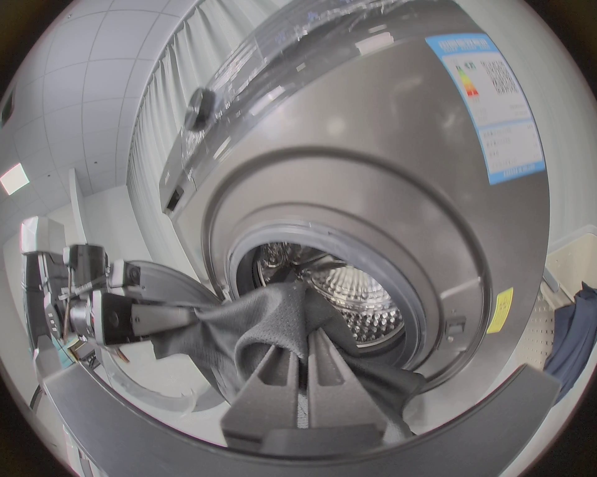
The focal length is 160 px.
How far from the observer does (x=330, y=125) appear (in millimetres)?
105

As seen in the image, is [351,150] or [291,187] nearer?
[351,150]

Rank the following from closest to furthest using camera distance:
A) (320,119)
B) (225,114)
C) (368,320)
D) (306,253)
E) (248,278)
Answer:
(320,119) < (225,114) < (248,278) < (368,320) < (306,253)

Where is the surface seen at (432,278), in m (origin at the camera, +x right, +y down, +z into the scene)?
(0.119, 0.036, 0.116)

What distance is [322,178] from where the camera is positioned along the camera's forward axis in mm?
133

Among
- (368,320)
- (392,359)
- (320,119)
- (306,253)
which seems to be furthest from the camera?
(306,253)

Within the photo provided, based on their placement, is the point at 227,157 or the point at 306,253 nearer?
the point at 227,157

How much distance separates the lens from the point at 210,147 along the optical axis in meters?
0.168

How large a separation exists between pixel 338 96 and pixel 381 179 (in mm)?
70

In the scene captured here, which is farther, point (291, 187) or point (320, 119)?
point (291, 187)

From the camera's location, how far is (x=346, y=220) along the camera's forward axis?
0.460 feet

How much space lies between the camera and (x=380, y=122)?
0.290 ft

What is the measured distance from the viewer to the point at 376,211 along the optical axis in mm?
123

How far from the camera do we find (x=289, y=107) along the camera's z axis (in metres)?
0.111

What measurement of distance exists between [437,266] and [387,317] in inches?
15.18

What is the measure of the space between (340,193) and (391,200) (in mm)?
42

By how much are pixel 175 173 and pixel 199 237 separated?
0.413ft

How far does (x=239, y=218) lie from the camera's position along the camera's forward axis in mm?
211

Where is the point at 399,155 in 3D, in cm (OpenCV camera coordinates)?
(6.9, -5.6, 9.2)

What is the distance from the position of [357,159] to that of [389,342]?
302mm

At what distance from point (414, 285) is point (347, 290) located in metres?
0.397

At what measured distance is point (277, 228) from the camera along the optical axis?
0.175 metres

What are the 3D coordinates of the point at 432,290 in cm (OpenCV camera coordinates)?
(12.4, 4.9, 11.9)
